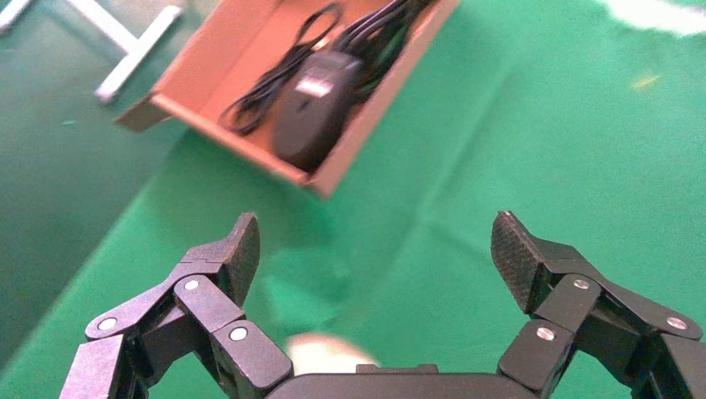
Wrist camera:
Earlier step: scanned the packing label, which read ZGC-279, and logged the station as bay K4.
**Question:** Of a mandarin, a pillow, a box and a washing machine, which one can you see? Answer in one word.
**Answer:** Box

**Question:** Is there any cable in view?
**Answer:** Yes, a black one.

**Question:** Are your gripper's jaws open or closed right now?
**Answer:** The gripper's jaws are open, with a wide gap between them.

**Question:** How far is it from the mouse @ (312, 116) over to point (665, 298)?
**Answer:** about 28.2 cm

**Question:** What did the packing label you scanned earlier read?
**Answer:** It read ZGC-279.

